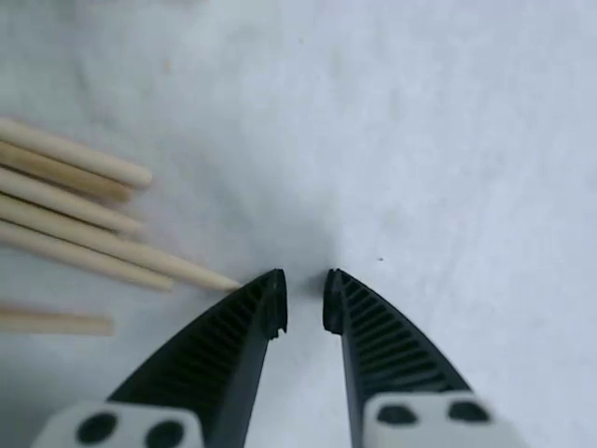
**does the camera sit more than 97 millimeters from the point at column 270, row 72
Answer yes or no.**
Yes.

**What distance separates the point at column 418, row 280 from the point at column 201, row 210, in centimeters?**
8.2

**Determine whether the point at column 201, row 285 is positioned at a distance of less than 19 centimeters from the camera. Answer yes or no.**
Yes.

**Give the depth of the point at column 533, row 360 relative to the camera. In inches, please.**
7.1

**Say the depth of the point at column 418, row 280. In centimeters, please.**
15.6

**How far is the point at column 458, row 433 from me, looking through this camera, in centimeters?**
7.2

